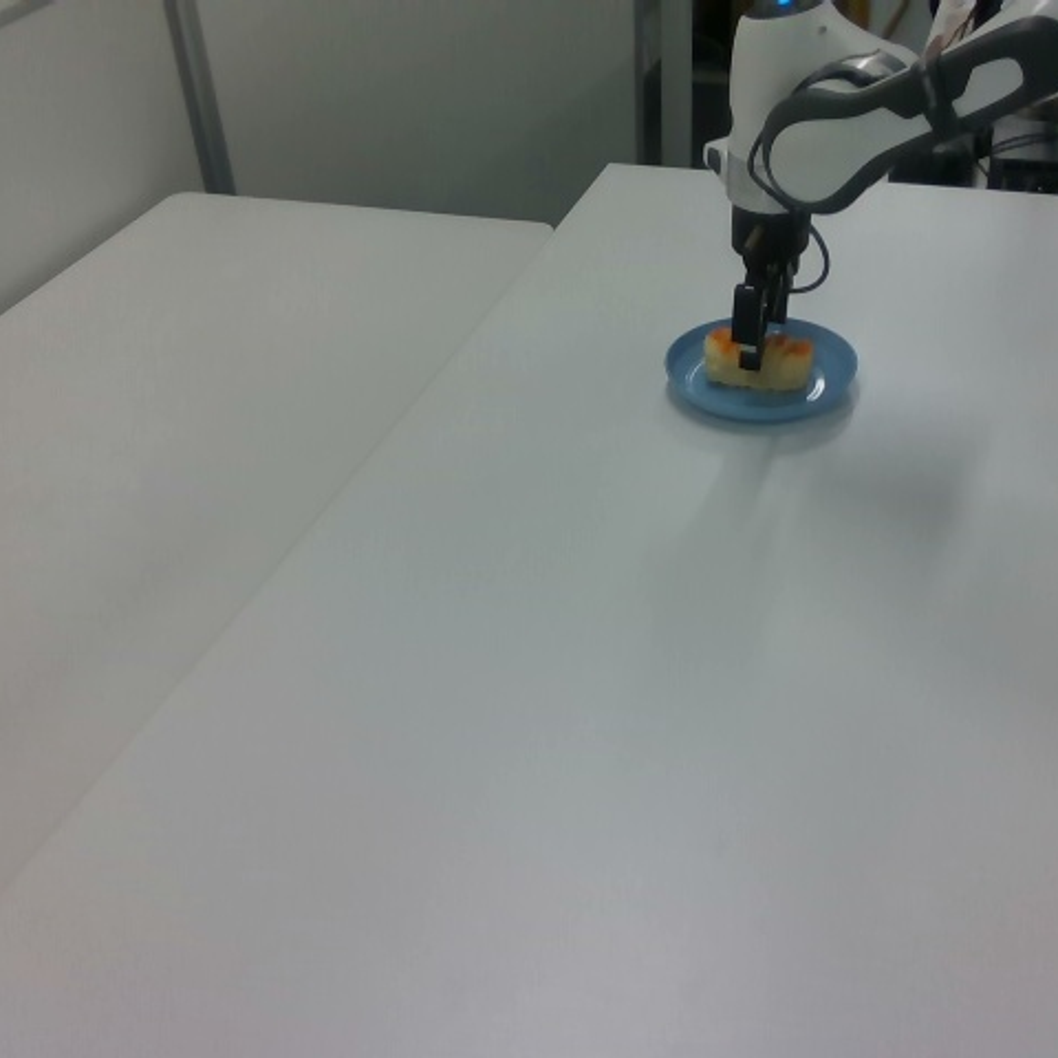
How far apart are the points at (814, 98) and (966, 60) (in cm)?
12.6
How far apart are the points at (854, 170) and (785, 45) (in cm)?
14.6
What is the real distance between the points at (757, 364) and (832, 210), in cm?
24.7
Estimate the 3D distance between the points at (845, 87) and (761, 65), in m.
0.097
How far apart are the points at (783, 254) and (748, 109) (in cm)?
15.0
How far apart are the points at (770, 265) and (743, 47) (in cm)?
21.1
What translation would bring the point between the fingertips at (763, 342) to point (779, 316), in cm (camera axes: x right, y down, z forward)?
2.0, -3.1, 2.4
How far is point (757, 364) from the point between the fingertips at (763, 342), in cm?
5.2
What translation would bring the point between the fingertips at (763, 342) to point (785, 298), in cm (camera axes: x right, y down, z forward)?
2.4, -4.7, 0.8
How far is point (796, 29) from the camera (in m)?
1.129
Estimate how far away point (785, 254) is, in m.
1.272
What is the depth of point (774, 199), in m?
1.227
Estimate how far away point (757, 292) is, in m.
1.268
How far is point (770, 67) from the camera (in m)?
1.149
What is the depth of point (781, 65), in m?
1.145
